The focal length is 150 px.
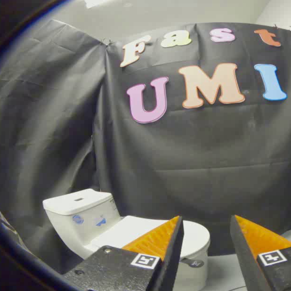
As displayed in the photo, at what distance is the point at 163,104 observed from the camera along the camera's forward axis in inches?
31.47

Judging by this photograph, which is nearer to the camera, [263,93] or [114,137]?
[263,93]

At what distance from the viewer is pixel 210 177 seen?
0.68 meters

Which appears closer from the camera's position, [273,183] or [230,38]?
[273,183]

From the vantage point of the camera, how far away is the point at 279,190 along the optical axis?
527 millimetres

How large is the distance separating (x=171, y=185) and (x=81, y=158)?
1.838 ft

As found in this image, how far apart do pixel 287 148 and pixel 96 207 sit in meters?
0.97

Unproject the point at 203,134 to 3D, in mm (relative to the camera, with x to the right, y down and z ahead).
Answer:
(285, -61, 704)

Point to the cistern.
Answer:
[80, 212]

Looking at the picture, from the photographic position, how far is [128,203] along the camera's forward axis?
894 millimetres

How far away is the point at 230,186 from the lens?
63.6 centimetres

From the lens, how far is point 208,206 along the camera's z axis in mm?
683

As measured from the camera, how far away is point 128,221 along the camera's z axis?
2.154 ft

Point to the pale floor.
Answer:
(229, 269)

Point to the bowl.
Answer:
[191,273]

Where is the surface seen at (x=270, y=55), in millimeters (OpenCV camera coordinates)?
(706, -714, 558)

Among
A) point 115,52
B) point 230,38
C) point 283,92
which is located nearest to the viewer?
point 283,92

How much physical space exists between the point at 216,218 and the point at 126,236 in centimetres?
50.0

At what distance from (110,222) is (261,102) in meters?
1.02

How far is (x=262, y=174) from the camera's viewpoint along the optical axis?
56.6 cm
